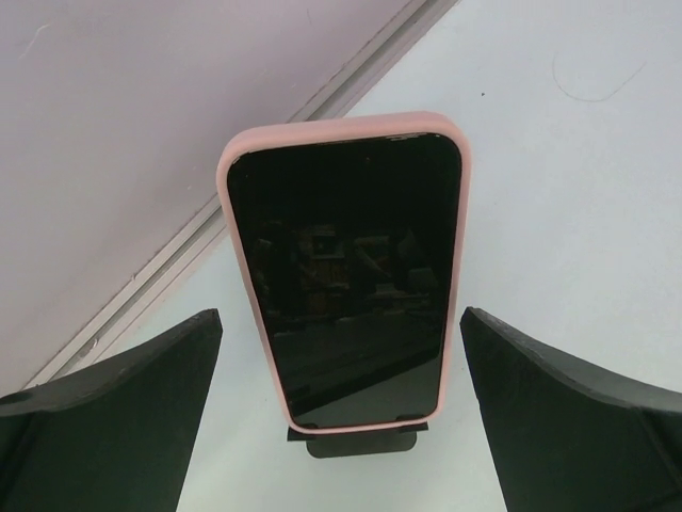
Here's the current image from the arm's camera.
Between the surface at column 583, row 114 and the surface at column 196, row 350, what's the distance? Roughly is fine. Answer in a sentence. As the crow flies, the surface at column 583, row 114 to the surface at column 196, row 350 is 32 cm.
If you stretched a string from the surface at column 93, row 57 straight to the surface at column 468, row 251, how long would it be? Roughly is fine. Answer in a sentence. The surface at column 93, row 57 and the surface at column 468, row 251 are 24 cm apart.
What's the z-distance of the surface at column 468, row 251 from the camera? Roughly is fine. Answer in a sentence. The surface at column 468, row 251 has a depth from the camera of 29 cm.
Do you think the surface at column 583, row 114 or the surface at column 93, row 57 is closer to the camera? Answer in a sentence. Between the surface at column 583, row 114 and the surface at column 93, row 57, the one more in the foreground is the surface at column 93, row 57.
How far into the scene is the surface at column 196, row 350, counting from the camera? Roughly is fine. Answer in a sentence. Relative to the camera, the surface at column 196, row 350 sits at a depth of 13 cm.
